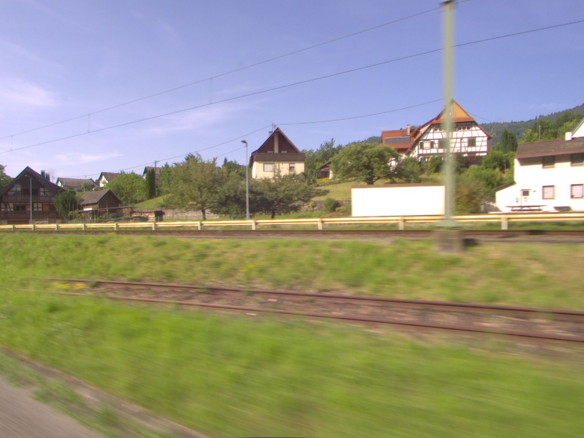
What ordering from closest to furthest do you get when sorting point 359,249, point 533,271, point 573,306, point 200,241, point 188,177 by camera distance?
point 573,306, point 533,271, point 359,249, point 200,241, point 188,177

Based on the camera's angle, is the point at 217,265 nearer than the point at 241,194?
Yes

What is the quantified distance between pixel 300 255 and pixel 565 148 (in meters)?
35.9

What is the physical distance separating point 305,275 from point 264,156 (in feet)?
181

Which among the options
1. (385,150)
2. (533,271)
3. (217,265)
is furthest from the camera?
(385,150)

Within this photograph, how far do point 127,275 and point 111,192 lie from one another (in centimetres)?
5258

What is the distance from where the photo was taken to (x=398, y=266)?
838 cm

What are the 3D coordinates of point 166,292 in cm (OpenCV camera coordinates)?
(-286, 161, 798)

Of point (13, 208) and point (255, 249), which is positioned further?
point (13, 208)

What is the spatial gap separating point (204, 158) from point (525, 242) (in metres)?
30.6

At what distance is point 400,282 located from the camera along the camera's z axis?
7832mm

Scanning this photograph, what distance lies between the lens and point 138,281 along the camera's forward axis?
8874 millimetres

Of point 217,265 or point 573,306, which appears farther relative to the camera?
point 217,265

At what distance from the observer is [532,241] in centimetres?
872

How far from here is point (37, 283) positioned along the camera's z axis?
861cm

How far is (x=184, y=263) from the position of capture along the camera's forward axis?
10180 mm

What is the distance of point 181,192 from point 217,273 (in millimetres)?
24408

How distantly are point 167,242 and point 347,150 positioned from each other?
31.9 metres

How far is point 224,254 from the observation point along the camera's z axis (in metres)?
10.3

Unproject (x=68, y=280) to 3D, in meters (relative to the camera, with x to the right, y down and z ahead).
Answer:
(-6.04, 1.60, 9.33)

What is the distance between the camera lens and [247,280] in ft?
28.8

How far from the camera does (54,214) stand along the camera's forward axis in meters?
54.7

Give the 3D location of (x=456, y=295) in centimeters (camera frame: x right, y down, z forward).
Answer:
(311, 139, 697)
